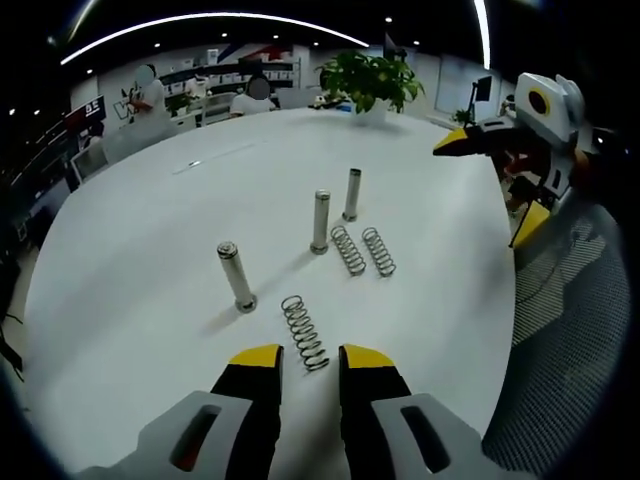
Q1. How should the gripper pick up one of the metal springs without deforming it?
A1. Grip it gently across the coils.

Q2. am i right that the spot at 486,182 is further from camera than the potted plant at 370,86
True or false?
A2. False

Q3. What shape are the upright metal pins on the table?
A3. They are slim cylinders with a wider, flared base.

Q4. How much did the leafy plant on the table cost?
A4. Can't tell from the photo.

